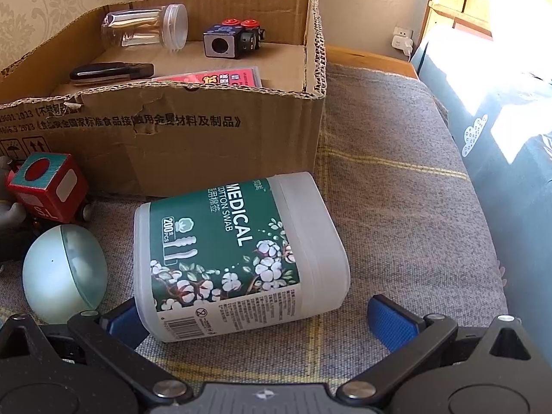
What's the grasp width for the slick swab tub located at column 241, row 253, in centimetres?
8.3 cm
